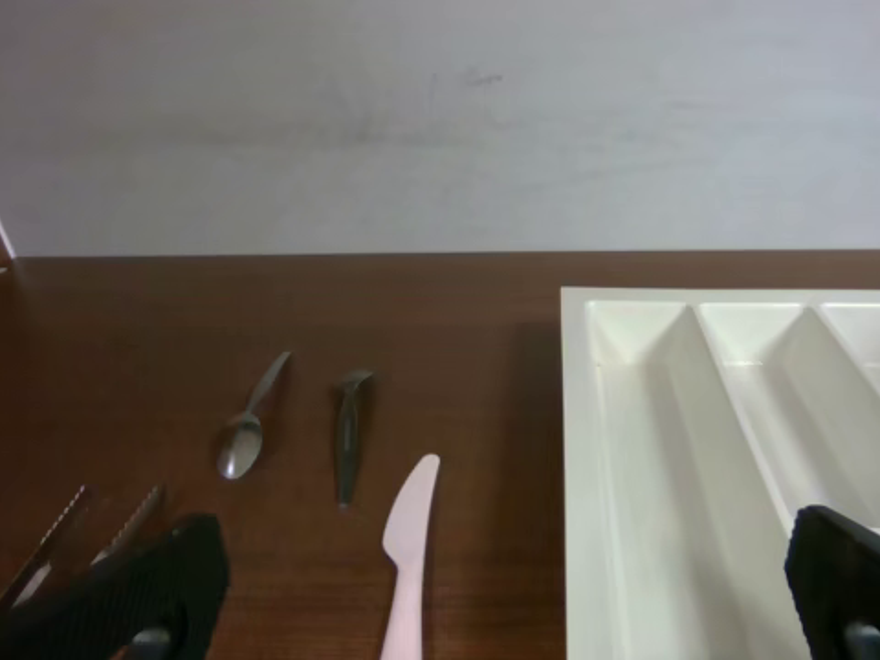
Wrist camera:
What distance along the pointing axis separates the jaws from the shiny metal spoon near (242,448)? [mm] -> 217 mm
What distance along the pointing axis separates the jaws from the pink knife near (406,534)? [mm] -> 157 mm
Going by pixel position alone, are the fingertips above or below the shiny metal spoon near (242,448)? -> below
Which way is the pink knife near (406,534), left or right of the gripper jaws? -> left
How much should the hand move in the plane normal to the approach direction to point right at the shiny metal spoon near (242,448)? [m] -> 0.161 m left, 0.147 m down
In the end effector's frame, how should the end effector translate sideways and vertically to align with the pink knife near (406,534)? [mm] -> 54 mm left, 156 mm down
